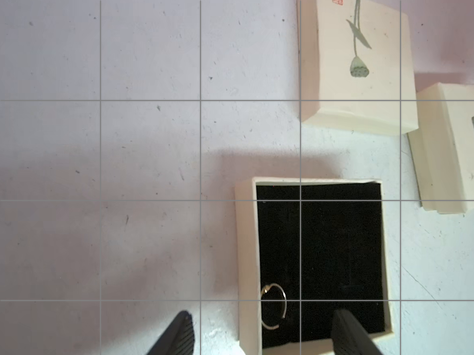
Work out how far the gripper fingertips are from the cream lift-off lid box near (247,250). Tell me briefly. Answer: 4.8 cm away.
